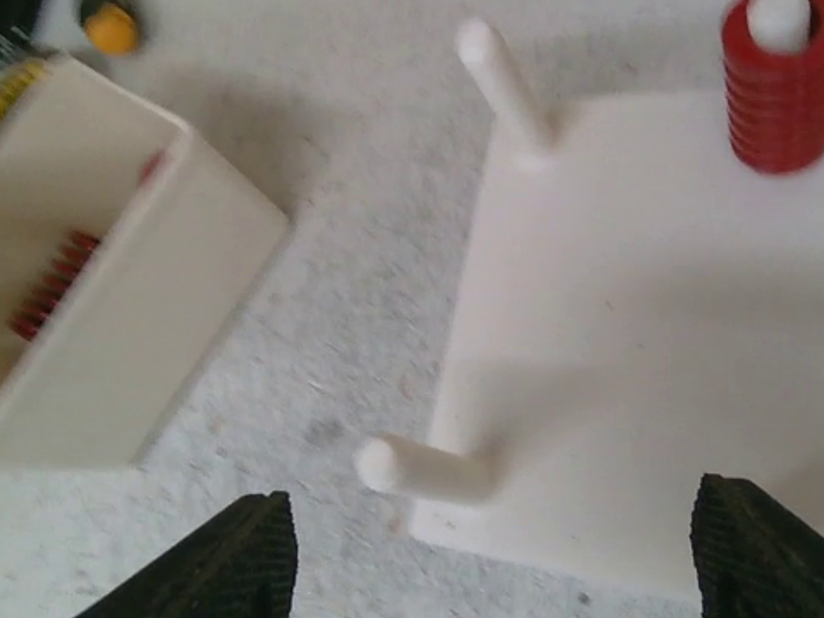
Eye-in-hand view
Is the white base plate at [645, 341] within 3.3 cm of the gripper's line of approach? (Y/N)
N.
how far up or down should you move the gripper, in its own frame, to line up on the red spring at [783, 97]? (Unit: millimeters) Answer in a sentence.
The up/down offset of the red spring at [783, 97] from the tool axis, in the end effector's frame, is 39 mm up.
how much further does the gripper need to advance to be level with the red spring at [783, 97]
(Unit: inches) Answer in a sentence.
To be level with the red spring at [783, 97], the gripper must still advance 4.2 in.
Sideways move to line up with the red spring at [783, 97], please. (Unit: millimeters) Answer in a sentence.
Taken left-right from the claw, the red spring at [783, 97] is located 76 mm to the right.
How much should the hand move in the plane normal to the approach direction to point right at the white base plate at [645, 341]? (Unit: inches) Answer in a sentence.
To line the gripper up with the white base plate at [645, 341] in its own frame, it should move 1.9 in to the right and 1.3 in down.
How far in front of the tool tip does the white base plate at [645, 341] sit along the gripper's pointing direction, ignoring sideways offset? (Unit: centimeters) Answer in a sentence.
Along where the gripper points, the separation between its tips and the white base plate at [645, 341] is 10.6 cm.
